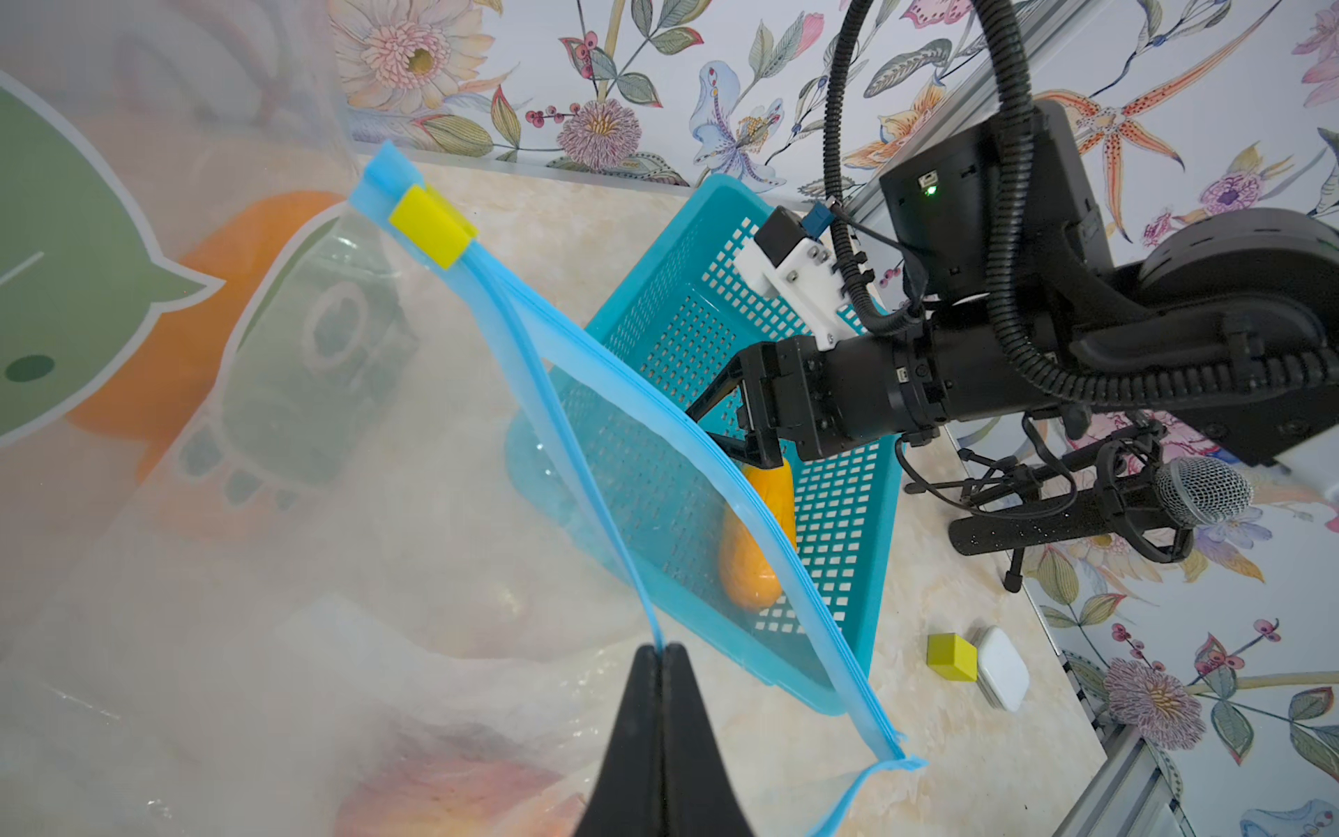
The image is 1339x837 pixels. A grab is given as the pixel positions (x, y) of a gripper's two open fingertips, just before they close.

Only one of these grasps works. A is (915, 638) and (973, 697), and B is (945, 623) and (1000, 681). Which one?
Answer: A

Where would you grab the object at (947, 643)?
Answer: [[948, 700], [951, 627]]

